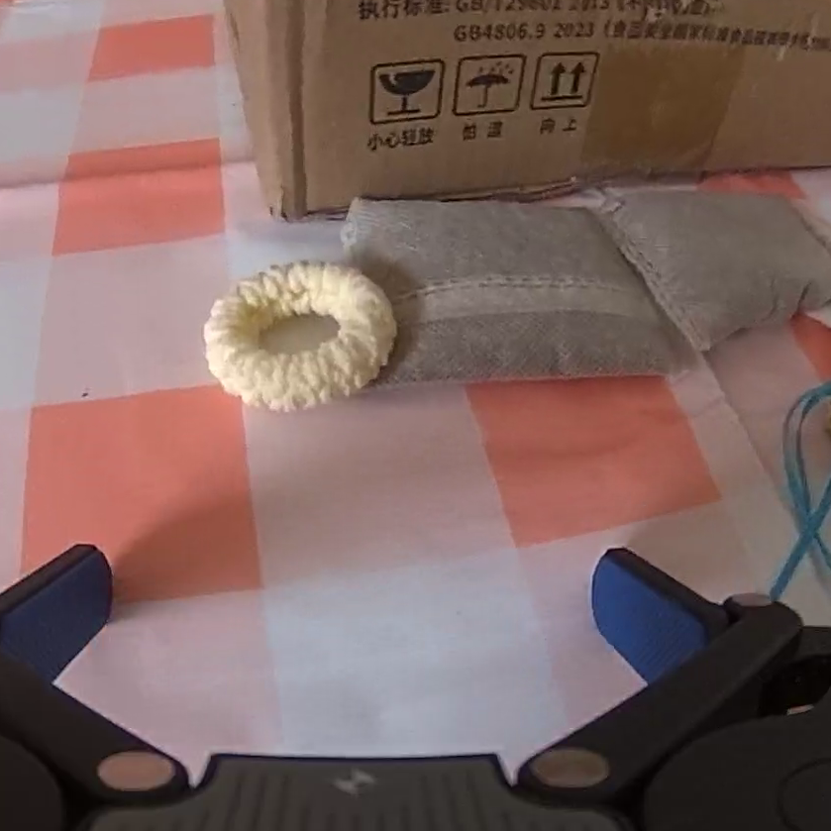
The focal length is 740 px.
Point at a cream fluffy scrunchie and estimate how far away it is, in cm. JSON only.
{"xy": [281, 381], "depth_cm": 17.0}
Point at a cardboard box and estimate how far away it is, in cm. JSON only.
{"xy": [374, 82], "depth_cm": 18.3}
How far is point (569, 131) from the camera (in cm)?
21.1
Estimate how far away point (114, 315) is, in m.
0.197
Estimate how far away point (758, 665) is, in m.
0.071
